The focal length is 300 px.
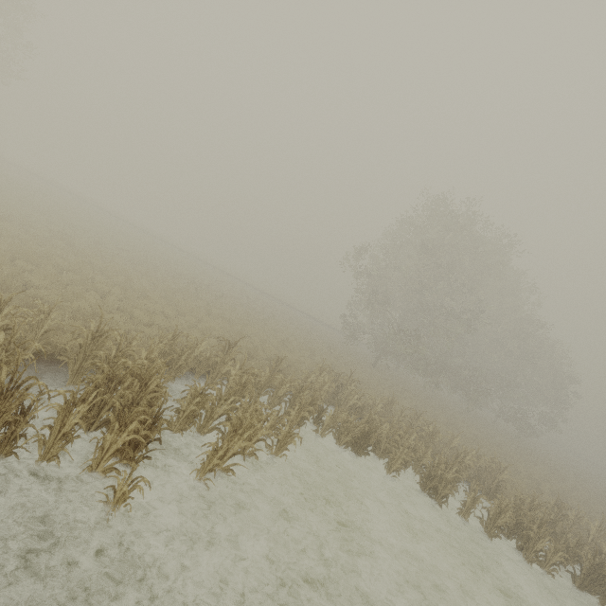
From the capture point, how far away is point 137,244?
98.8 ft

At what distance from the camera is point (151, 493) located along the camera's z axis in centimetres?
609

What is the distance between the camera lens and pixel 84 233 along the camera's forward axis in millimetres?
22438

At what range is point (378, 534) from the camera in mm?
8680

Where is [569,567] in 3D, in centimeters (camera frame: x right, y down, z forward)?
(1035, 1028, 1177)

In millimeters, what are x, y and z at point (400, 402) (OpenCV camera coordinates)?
(6897, 7099, 21531)

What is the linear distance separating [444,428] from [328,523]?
1564 centimetres

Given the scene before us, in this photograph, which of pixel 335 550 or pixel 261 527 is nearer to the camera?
pixel 261 527

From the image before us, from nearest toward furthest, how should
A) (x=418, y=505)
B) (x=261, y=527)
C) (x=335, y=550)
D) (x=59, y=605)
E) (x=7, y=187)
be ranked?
(x=59, y=605) → (x=261, y=527) → (x=335, y=550) → (x=418, y=505) → (x=7, y=187)

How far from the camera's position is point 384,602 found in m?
6.66

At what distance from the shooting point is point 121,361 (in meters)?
7.05

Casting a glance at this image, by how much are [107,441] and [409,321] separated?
29.3 meters

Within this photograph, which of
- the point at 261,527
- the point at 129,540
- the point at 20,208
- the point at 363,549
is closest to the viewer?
the point at 129,540

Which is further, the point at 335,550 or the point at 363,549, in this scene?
the point at 363,549

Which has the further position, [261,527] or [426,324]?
[426,324]

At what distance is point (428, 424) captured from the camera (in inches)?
593

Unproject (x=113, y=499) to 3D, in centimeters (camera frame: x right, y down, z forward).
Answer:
(-320, 331, 510)

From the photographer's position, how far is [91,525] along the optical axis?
16.4ft

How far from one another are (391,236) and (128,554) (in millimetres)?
31060
